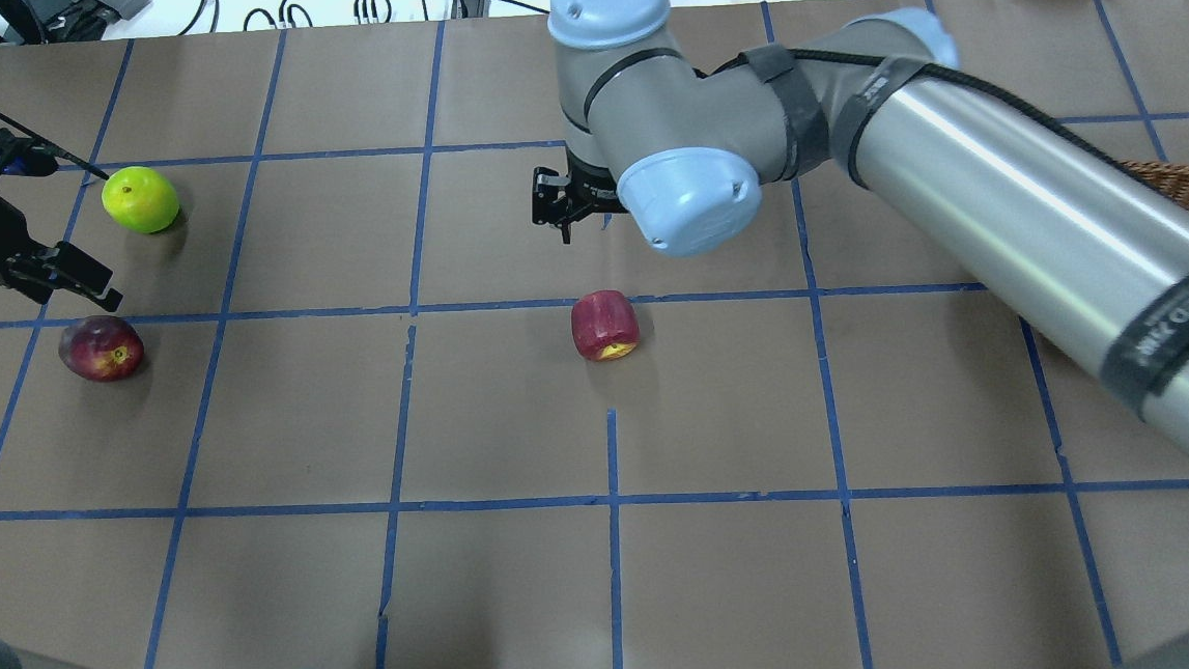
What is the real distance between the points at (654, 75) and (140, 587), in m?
0.758
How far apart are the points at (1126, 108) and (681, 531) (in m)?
0.809
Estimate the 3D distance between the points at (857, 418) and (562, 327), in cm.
35.2
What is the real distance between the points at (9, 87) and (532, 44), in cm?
79.1
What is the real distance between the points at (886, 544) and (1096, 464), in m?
0.246
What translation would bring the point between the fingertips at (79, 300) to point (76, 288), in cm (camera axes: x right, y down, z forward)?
4.0, -1.0, -6.1
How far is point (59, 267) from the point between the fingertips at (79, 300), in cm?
11.8
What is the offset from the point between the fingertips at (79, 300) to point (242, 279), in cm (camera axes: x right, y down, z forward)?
11.1, -2.9, 13.6
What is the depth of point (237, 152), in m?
1.007
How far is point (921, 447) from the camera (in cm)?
79.2
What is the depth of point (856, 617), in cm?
72.4
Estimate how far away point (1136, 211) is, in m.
0.301
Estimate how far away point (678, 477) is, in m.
0.794
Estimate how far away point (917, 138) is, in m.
0.379
